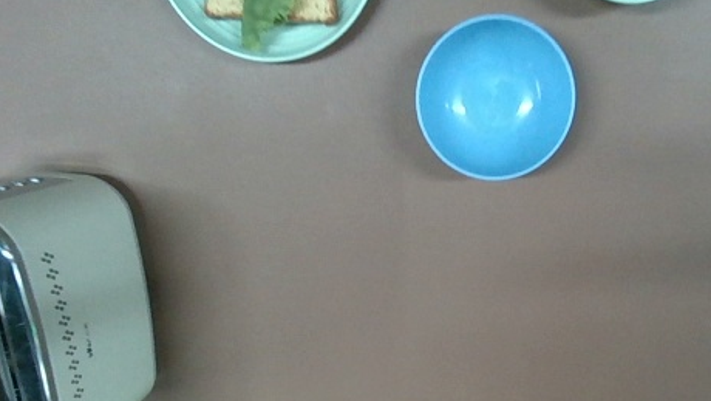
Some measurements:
The breadth of the blue bowl near 495,96 is about 13.5 cm.
The toast near 316,5 sits 51.5 cm from the camera.
Of the blue bowl near 495,96 and the toaster, the more remote from the camera is the blue bowl.
The straight-line distance between the blue bowl near 495,96 and the toaster near 48,305 is 41.1 cm.
